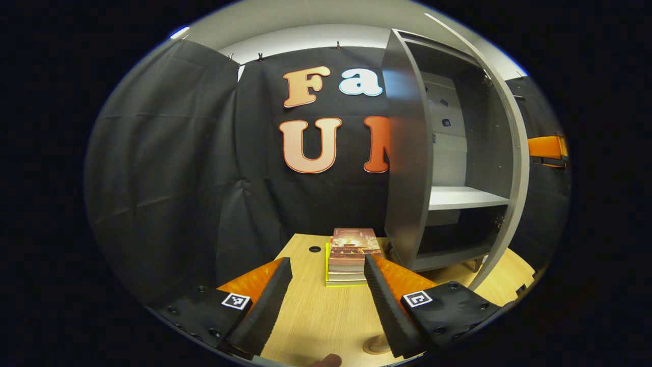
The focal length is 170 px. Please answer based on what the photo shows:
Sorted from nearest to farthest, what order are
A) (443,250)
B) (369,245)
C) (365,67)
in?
(443,250) < (369,245) < (365,67)

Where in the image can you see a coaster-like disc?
(376,345)

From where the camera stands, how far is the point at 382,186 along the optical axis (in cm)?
80.1

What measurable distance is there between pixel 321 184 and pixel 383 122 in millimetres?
478

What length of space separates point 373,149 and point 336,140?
0.187 metres

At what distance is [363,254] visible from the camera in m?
0.481

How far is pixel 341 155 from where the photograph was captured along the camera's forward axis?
2.624 feet

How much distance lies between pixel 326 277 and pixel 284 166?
2.125 feet

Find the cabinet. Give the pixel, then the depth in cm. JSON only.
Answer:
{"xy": [448, 153], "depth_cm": 55.2}

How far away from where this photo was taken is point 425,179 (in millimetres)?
310

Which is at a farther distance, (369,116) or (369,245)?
(369,116)

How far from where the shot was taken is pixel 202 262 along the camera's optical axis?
0.547 meters

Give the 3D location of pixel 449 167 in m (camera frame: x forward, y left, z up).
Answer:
(0.562, -0.516, 0.092)

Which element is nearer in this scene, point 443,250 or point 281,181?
point 443,250

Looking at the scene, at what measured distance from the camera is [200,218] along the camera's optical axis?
0.585 metres

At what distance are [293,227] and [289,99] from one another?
0.836m

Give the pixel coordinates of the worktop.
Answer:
(316, 316)

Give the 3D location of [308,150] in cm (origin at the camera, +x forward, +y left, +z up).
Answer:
(82.3, 10.3, 20.8)

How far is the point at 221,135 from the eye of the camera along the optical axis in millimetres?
677

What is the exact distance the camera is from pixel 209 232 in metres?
0.624
